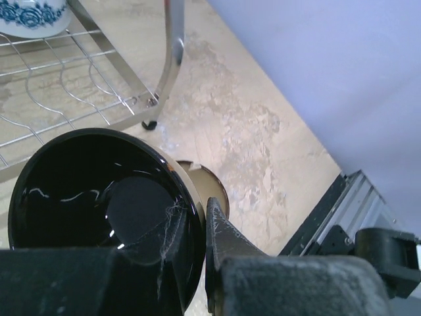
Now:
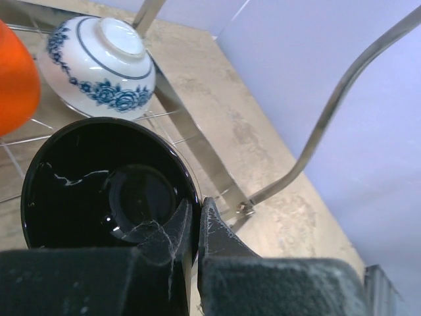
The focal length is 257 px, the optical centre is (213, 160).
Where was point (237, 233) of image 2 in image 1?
[171, 132]
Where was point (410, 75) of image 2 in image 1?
out of view
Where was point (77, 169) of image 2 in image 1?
out of view
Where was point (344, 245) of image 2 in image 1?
[315, 151]
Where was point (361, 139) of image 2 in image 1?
[327, 38]
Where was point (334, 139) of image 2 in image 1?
[302, 44]
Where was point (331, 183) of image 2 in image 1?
[305, 92]
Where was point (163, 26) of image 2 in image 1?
out of view
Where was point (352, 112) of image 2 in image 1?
[315, 9]
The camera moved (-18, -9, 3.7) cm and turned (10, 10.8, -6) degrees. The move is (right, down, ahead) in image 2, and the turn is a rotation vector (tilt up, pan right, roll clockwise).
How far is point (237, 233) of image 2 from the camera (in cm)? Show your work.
In image 1: (171, 132)
Lens distortion: small
With the camera's turn undone = (171, 132) rotated by (-10, -10.8, 6) degrees = (120, 170)
Shift in x = 120 − 237 = -117 px
Pixels from centre = 120 − 213 = -93 px
Depth = (focal length × move right − pixels from centre × move ahead) ÷ shift = (257 × (-18) − (-93) × 3.7) ÷ (-117) = (-4626 − (-344.1)) ÷ (-117) = -4281.9 ÷ (-117) = 36.6 cm
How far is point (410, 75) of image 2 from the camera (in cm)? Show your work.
In image 1: out of view, so can't triangulate
Estimated depth ≈ 50.3 cm
